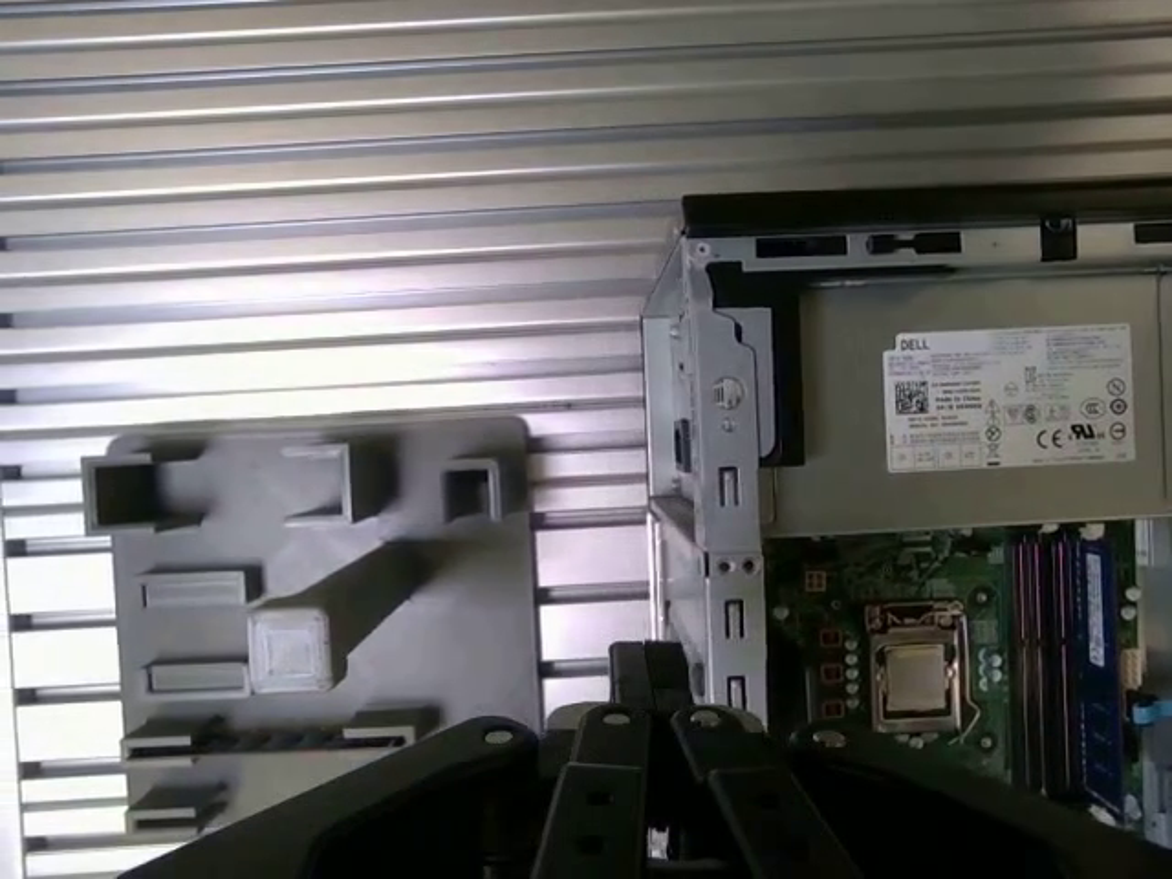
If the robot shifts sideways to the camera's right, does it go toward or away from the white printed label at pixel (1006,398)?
toward
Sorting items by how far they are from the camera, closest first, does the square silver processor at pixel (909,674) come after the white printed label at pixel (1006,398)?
yes
